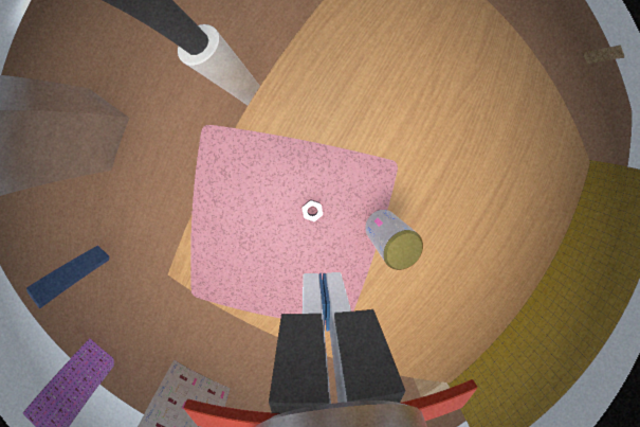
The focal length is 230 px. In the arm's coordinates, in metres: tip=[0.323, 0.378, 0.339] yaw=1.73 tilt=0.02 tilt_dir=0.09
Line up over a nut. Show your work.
Nut: at (312, 215)
Where the gripper would land: (312, 203)
Gap right in the image ≈ -0.001 m
Gap up in the image ≈ -0.019 m
Image right, in the arm's axes = (cos(yaw), sin(yaw)) = (cos(1.73), sin(1.73)) = (-0.159, 0.987)
Image up, in the arm's axes = (-sin(yaw), cos(yaw)) = (-0.987, -0.159)
Move = gap right × image right + gap up × image up = -0.001 × (-0.159, 0.987) + (-0.019) × (-0.987, -0.159) = (0.019, 0.002) m
Goal = tip + move = (0.323, 0.378) + (0.019, 0.002) = (0.342, 0.380) m
Distance to move = √(0.019² + 0.002²) = 0.019 m
Lined up before the move (within 0.02 m)? 0.019 < 0.02, so yes
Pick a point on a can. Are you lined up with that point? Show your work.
Can: at (394, 239)
Where the gripper would land: (312, 203)
Gap right in the image ≈ 0.112 m
Gap up in the image ≈ -0.027 m
Image right, in the arm's axes = (cos(yaw), sin(yaw)) = (cos(1.73), sin(1.73)) = (-0.159, 0.987)
Image up, in the arm's axes = (-sin(yaw), cos(yaw)) = (-0.987, -0.159)
Move = gap right × image right + gap up × image up = 0.112 × (-0.159, 0.987) + (-0.027) × (-0.987, -0.159) = (0.009, 0.115) m
Goal = tip + move = (0.323, 0.378) + (0.009, 0.115) = (0.332, 0.493) m
Distance to move = √(0.009² + 0.115²) = 0.115 m
Lined up (within 0.02 m)? 0.115 ≥ 0.02, so no
